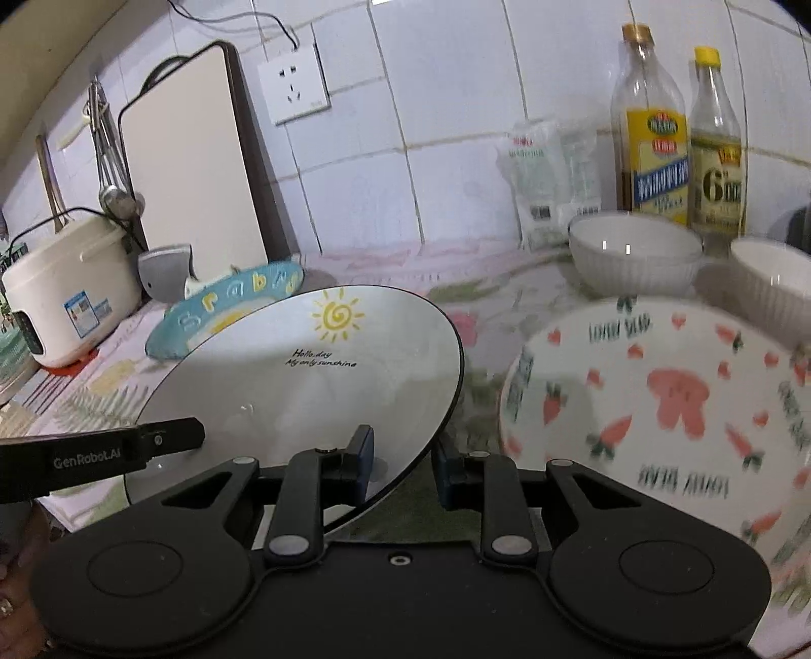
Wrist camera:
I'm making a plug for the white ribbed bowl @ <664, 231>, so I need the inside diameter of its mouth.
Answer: About 11.3 cm.
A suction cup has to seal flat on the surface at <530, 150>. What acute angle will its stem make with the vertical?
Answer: About 68°.
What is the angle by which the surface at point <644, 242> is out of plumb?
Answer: About 36°.
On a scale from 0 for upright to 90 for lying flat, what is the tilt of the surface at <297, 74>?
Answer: About 2°.
